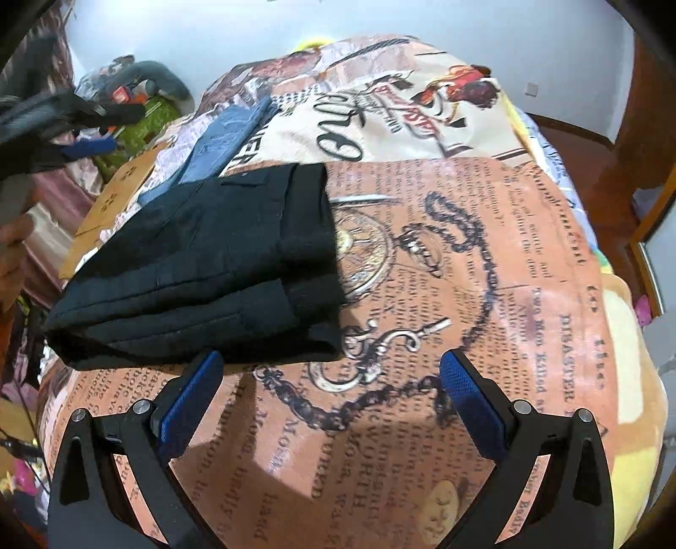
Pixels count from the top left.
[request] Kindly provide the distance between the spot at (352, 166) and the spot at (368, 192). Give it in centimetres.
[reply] Roughly 4.1cm.
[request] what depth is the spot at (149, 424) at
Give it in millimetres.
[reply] Roughly 57mm.
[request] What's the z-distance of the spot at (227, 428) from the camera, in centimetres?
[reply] Roughly 10.8cm.
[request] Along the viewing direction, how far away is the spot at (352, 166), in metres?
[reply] Roughly 0.281m.
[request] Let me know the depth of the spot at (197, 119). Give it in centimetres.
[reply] Roughly 54.5cm.
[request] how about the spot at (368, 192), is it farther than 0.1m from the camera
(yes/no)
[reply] Yes.
